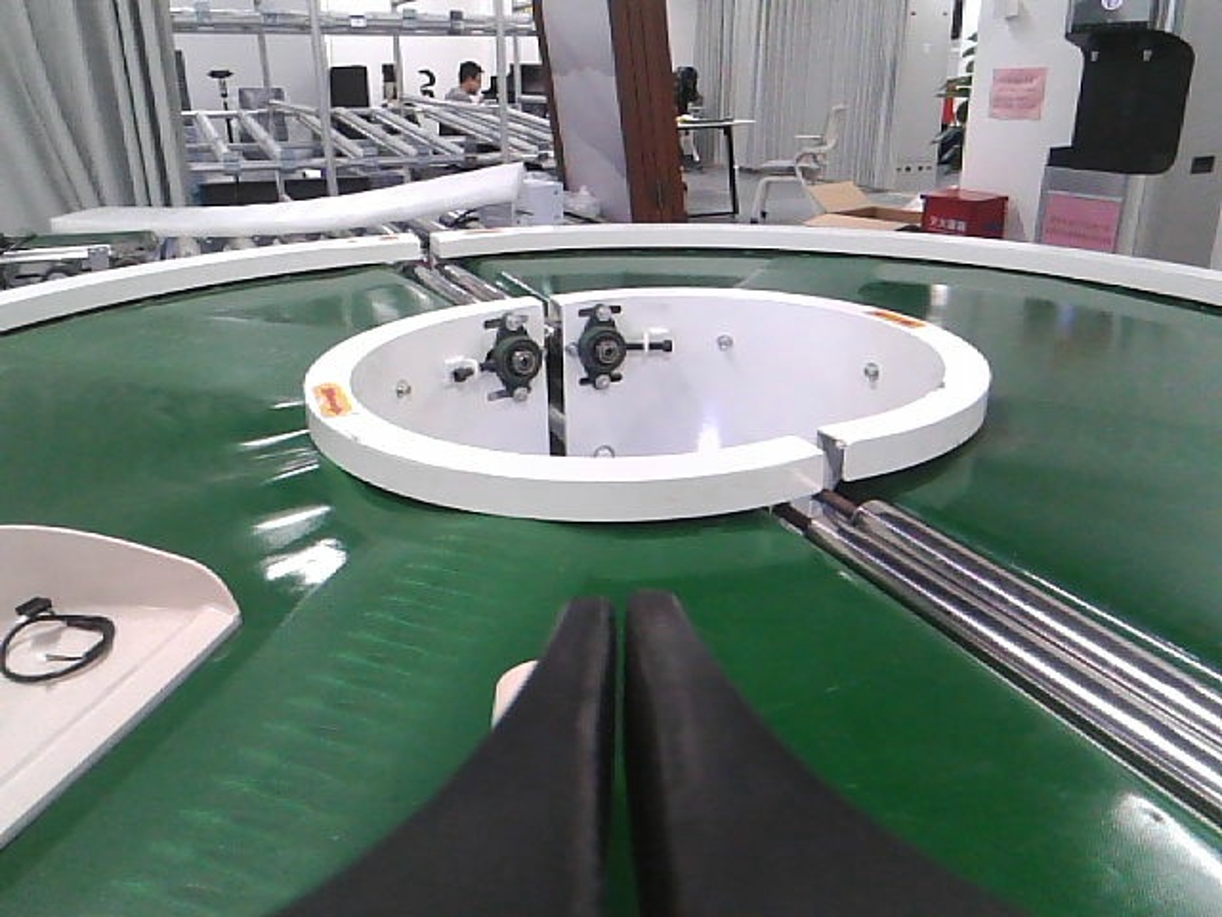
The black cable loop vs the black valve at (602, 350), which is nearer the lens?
black cable loop
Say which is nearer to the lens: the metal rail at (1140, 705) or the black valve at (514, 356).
metal rail
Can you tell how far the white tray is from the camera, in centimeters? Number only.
55.1
